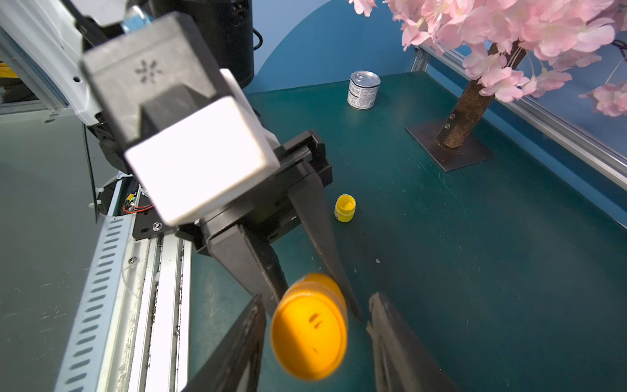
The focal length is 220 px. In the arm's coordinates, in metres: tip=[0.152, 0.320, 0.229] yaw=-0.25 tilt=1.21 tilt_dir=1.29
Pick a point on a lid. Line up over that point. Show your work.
Lid: at (307, 329)
Going straight down, the gripper lands at: (315, 309)
Gap right in the image ≈ -0.003 m
Gap up in the image ≈ -0.008 m
Image right, in the arm's axes = (cos(yaw), sin(yaw)) = (cos(-0.25), sin(-0.25)) = (0.969, -0.247)
Image up, in the arm's axes = (-sin(yaw), cos(yaw)) = (0.247, 0.969)
Move = gap right * image right + gap up * image up = -0.003 * (0.969, -0.247) + (-0.008) * (0.247, 0.969) = (-0.005, -0.007) m
Goal = tip + move = (0.152, 0.320) + (-0.005, -0.007) = (0.147, 0.313) m
Length of the move = sqrt((-0.005)^2 + (-0.007)^2) = 0.009 m
Already lined up (within 0.02 m)? 0.009 < 0.02, so yes
